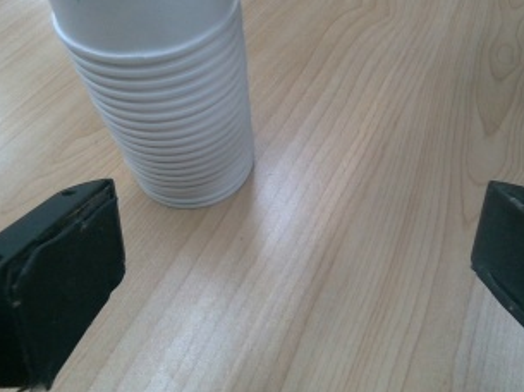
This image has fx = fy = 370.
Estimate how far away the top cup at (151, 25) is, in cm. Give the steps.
Actual size ~ 5.7 cm
Edge pixels: (57, 25), (219, 25)
Size in the image = 219 - 57 = 162 px
Depth = focal length * actual size / size in the image = 370 * 5.7 / 162 = 13.0 cm
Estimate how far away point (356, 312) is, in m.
0.177
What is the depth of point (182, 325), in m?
0.175
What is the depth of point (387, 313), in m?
0.177
